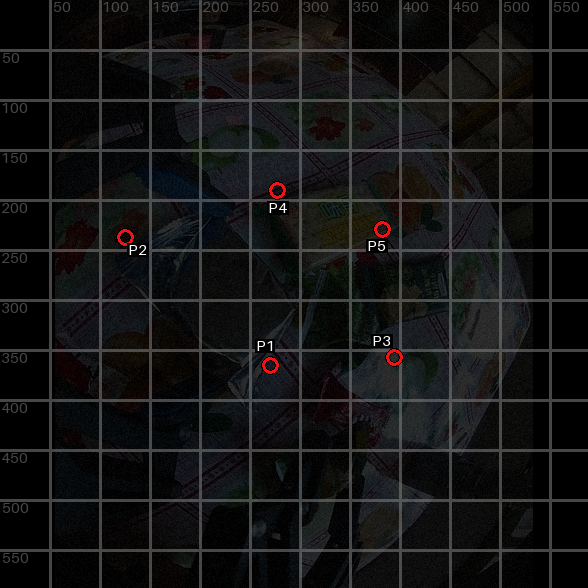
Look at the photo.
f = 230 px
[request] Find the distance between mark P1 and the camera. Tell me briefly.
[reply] Approximately 128 millimeters.
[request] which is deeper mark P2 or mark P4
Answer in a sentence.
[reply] Mark P4 is the more distant one.
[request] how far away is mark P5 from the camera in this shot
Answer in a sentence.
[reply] That's 151 millimeters.
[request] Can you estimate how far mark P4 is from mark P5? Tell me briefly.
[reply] Roughly 82 millimeters.
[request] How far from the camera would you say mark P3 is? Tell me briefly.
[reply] Roughly 160 millimeters from the viewpoint.
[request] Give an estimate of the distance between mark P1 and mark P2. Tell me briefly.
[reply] Roughly 119 millimeters in a straight line.
